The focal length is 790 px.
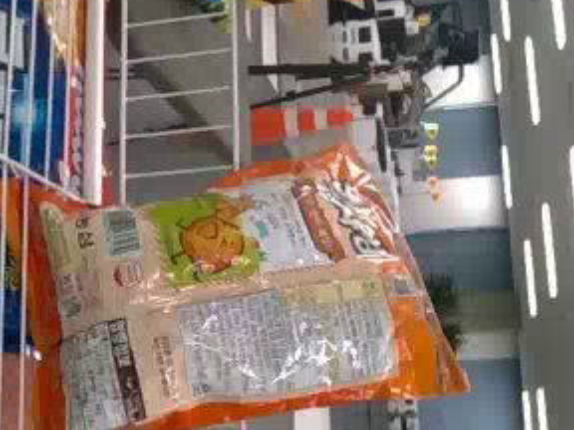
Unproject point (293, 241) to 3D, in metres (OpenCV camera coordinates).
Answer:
(0.003, 0.015, 0.422)

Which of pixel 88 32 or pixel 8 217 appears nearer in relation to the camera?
pixel 8 217

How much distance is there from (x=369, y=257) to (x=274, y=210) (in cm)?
6.0

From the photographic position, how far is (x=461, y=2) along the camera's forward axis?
719.4 cm

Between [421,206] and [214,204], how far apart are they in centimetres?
733.0

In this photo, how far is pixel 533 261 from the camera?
6.632 meters

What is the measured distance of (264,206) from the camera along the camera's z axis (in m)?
0.428

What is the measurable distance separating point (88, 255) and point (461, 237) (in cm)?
726.9

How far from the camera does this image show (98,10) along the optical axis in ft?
1.760

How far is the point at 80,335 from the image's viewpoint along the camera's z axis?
0.386 metres

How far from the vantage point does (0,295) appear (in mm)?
449

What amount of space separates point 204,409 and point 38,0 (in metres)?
0.288

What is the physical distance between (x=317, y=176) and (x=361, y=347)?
0.339 feet

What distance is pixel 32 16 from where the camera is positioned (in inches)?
19.78

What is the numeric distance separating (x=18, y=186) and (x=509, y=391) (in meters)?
6.994

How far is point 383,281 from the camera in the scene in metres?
0.434

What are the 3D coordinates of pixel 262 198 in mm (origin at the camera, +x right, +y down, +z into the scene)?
(-14, -9, 433)

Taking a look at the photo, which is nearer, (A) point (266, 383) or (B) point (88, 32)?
(A) point (266, 383)

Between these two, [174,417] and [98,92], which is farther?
[98,92]

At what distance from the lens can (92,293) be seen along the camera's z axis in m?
0.391

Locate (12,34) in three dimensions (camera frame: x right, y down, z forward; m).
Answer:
(-0.171, -0.113, 0.490)
